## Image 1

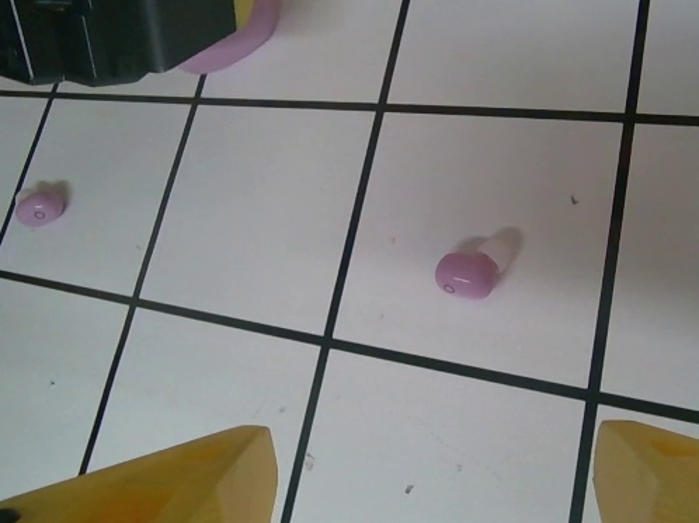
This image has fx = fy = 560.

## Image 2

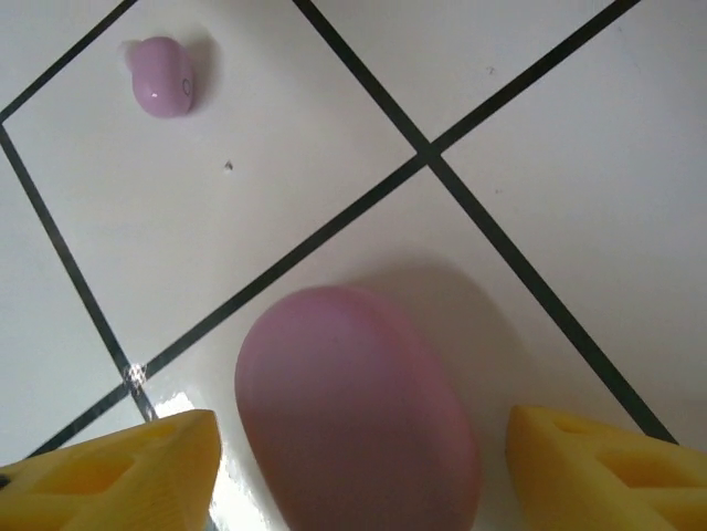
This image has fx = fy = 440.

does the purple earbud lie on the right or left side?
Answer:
left
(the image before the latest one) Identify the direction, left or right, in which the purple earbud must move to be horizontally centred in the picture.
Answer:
left
